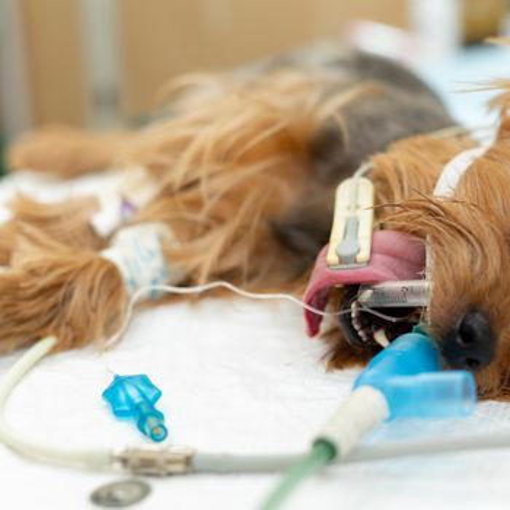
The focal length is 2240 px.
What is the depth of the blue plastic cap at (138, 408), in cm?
82.7
